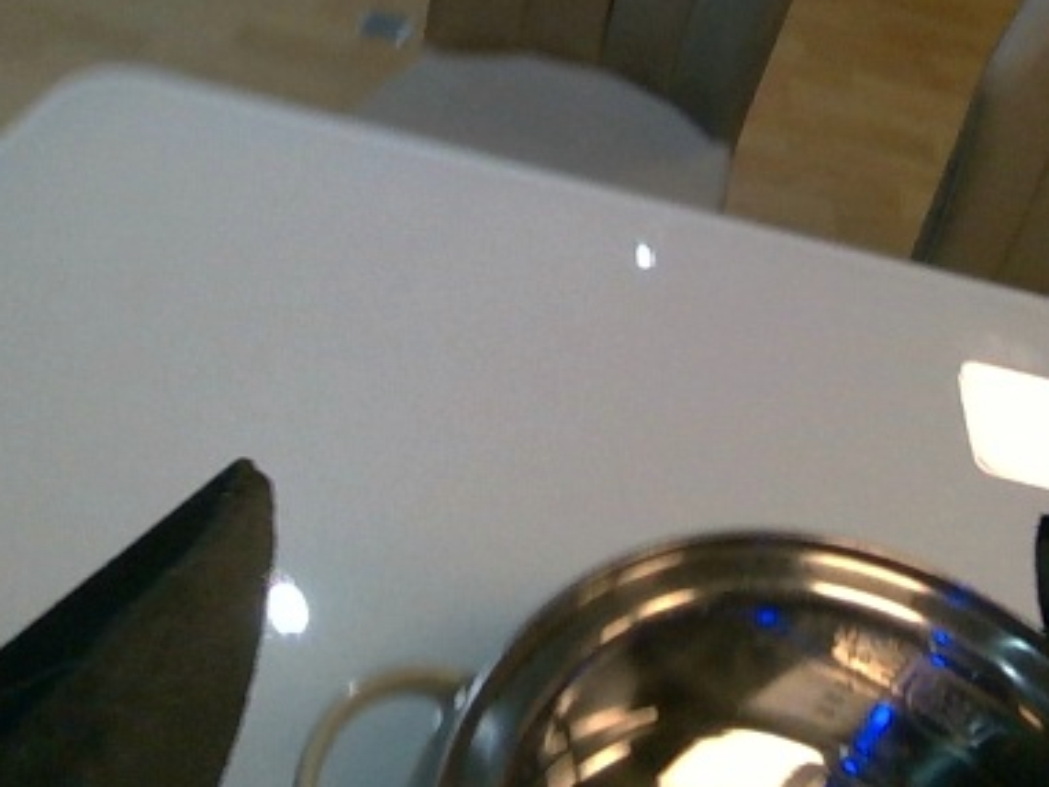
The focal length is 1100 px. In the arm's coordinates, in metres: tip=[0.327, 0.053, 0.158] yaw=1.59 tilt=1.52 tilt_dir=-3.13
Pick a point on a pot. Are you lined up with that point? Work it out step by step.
Pot: pixel (587, 620)
Where the gripper would land if it went straight down: below the picture
Error right in the picture ≈ 0.038 m
Error up in the picture ≈ 0.148 m
Picture right, in the arm's axes = (cos(yaw), sin(yaw)) = (cos(1.59), sin(1.59)) = (-0.019, 1.000)
Picture up, in the arm's axes = (-sin(yaw), cos(yaw)) = (-1.000, -0.019)
Move = error right × picture right + error up × picture up = 0.038 × (-0.019, 1.000) + 0.148 × (-1.000, -0.019) = (-0.149, 0.035) m
New position = tip + move = (0.327, 0.053) + (-0.149, 0.035) = (0.178, 0.088) m
Length of the move = √((-0.149)² + 0.035²) = 0.153 m
Lined up (within 0.02 m)? 0.153 ≥ 0.02, so no
